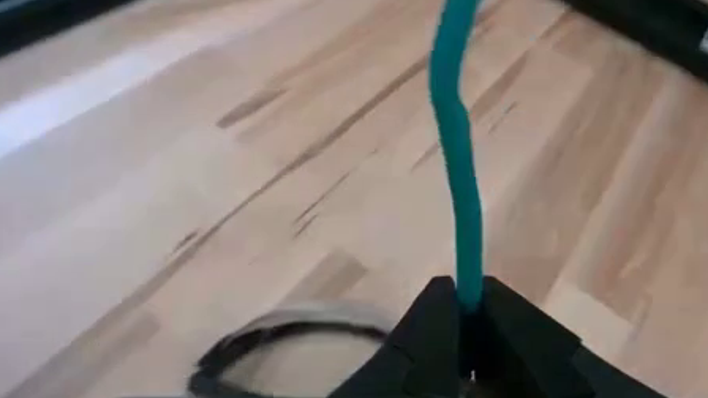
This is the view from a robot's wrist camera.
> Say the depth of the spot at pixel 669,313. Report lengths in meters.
0.224 meters
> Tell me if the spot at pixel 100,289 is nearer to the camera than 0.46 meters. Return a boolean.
True
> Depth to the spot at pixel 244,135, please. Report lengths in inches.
10.0 inches
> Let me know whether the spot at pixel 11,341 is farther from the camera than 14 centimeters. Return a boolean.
True
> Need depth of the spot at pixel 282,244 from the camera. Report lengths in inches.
8.7 inches
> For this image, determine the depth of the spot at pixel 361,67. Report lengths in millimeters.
296 millimeters
